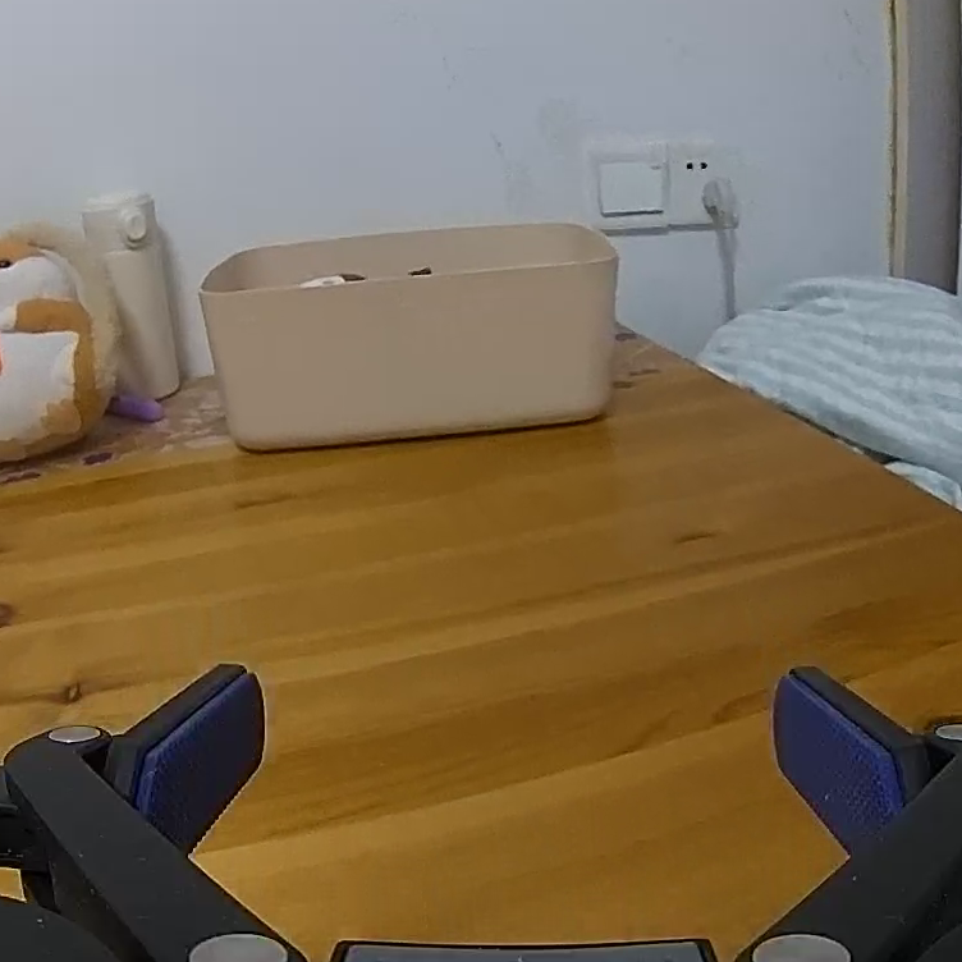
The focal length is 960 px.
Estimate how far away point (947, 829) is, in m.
0.08
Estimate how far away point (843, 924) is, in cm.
6.5
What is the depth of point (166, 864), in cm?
7.3
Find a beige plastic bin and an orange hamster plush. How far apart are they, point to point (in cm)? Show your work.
Beige plastic bin: pixel (498, 339), depth ≈ 64.4 cm
Orange hamster plush: pixel (28, 316), depth ≈ 64.0 cm
Difference in the image plane ≈ 35.1 cm
Depth difference = 64.4 - 64.0 = 0.4 cm
Total distance = sqrt(difference in the image plane^2 + depth difference^2) = sqrt(35.1^2 + 0.4^2) = 35.1 cm
